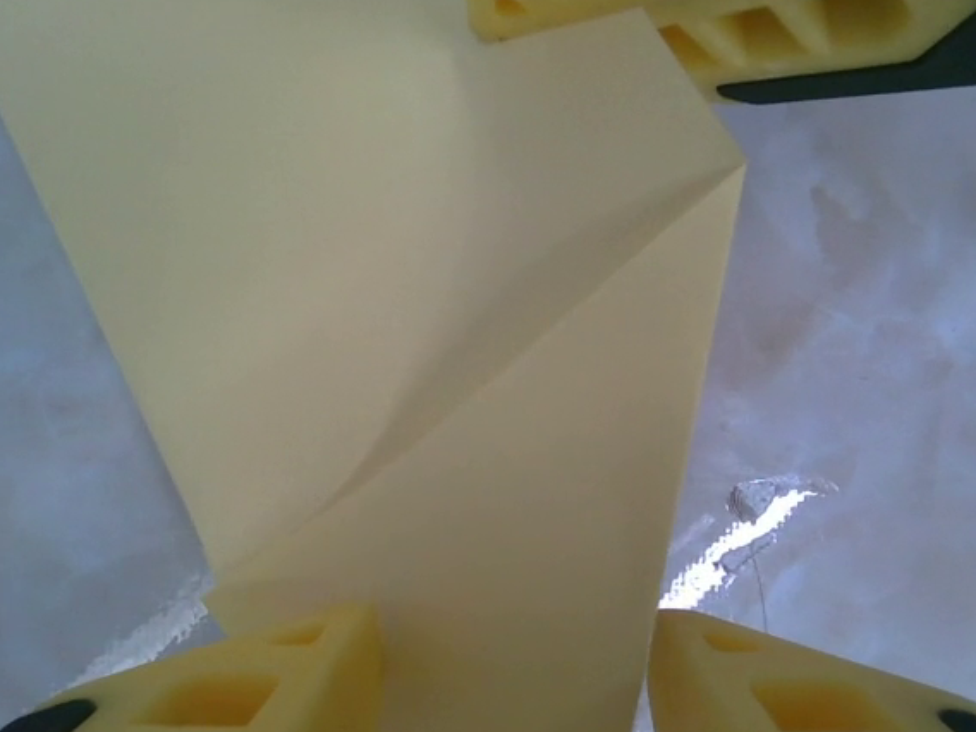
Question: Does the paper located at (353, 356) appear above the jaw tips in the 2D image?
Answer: Yes.

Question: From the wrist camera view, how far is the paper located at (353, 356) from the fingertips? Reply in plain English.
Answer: I'd put it at 49mm.

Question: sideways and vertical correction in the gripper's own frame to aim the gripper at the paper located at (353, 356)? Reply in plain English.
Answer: It's 26mm to the left and 30mm up in the gripper's frame.

